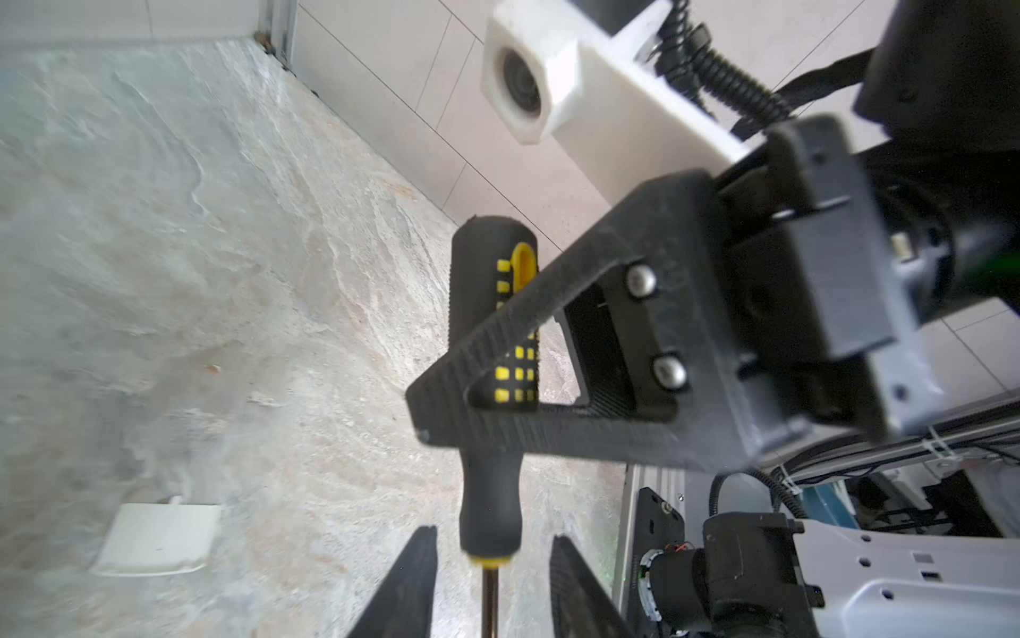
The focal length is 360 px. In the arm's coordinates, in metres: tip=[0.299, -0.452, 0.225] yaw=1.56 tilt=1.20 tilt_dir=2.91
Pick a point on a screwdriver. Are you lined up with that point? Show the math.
Screwdriver: at (489, 497)
Going straight down, the gripper lands at: (479, 549)
Gap right in the picture ≈ -0.001 m
Gap up in the picture ≈ 0.011 m
Picture right, in the arm's axes = (cos(yaw), sin(yaw)) = (cos(1.56), sin(1.56)) = (0.011, 1.000)
Picture up, in the arm's axes = (-sin(yaw), cos(yaw)) = (-1.000, 0.011)
Move = gap right × picture right + gap up × picture up = -0.001 × (0.011, 1.000) + 0.011 × (-1.000, 0.011) = (-0.011, -0.001) m
New position = tip + move = (0.299, -0.452) + (-0.011, -0.001) = (0.288, -0.453) m
Length of the move = √((-0.011)² + (-0.001)²) = 0.011 m
Lined up (within 0.02 m)? 0.011 < 0.02, so yes
